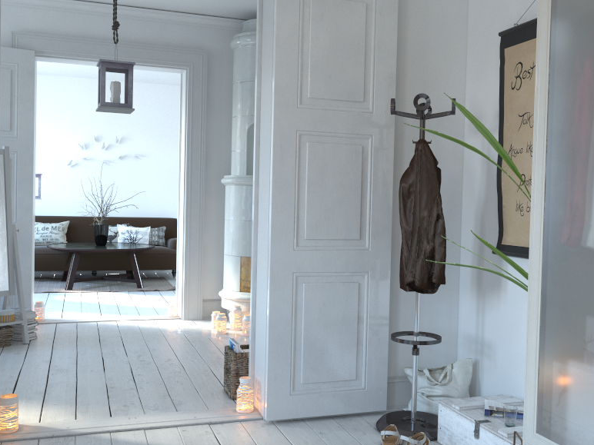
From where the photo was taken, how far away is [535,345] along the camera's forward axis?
2.03m

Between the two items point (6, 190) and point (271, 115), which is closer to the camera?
point (271, 115)

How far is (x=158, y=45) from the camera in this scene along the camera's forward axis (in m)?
6.20

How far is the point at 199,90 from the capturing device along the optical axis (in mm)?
6333

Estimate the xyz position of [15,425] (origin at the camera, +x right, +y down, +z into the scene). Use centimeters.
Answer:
(-132, 95, 326)

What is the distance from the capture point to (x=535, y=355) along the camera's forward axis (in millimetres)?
2028

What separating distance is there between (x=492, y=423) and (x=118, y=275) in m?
6.93

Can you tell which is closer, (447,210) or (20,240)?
(447,210)

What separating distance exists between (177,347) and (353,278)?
2.12m

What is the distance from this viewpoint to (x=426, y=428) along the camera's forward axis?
10.8ft

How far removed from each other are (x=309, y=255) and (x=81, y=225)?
272 inches

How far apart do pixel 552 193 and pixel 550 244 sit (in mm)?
348

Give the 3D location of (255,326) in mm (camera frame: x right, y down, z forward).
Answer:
(-230, 573, 3776)

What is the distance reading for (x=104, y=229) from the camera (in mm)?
8707

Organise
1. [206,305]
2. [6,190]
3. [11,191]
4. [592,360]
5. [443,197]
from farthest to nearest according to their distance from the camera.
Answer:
1. [206,305]
2. [11,191]
3. [6,190]
4. [592,360]
5. [443,197]

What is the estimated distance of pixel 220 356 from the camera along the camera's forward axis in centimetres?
492

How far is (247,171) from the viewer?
19.9 ft

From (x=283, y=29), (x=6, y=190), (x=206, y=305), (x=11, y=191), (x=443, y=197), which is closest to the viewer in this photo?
(x=283, y=29)

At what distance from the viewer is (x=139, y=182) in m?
10.1

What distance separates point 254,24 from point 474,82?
9.49ft

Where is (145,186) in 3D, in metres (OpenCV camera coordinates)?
(-2.24, -0.53, 10.16)

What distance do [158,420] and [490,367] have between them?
1.73 metres

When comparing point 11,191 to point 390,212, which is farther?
point 11,191
